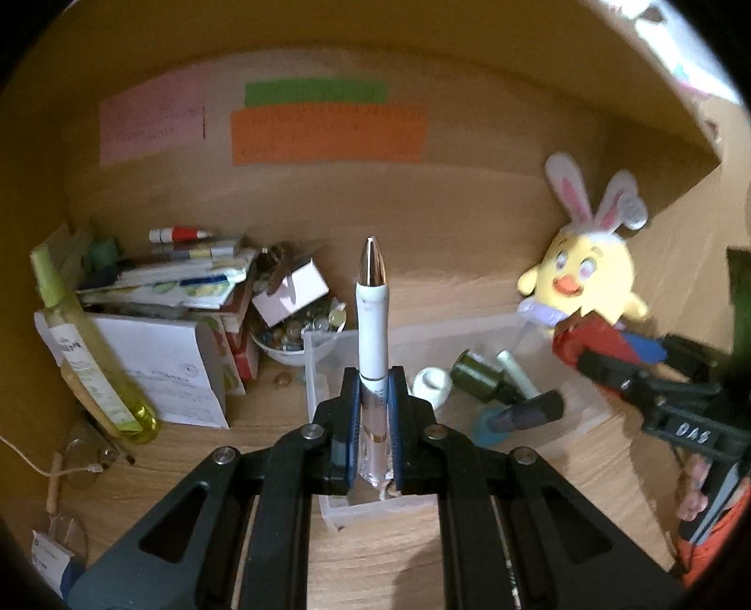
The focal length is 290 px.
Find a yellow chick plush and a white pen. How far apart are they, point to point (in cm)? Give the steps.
Yellow chick plush: pixel (585, 272), depth ≈ 29.2 cm
White pen: pixel (371, 291), depth ≈ 9.6 cm
Gap in the image plane ≈ 26.8 cm
Depth gap = 29.2 − 9.6 = 19.6 cm
Straight-line distance = √(gap in the image plane² + depth gap²) = √(26.8² + 19.6²) = 33.2 cm
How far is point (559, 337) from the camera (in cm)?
16.5
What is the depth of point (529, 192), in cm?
33.7
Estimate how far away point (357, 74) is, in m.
0.222
